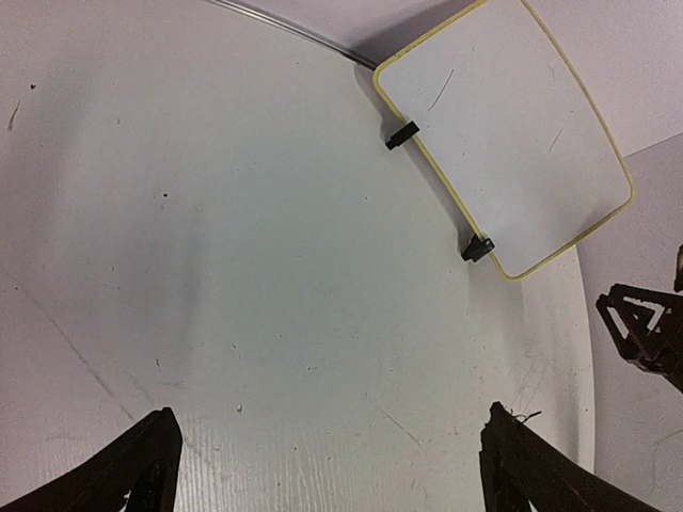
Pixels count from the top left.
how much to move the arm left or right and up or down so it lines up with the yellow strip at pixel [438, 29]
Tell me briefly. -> It needs 115 mm to the right and 161 mm up.
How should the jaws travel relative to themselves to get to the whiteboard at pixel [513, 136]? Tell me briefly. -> It needs 200 mm to the right, 48 mm up and 315 mm forward.
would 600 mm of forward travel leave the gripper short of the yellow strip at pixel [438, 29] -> no
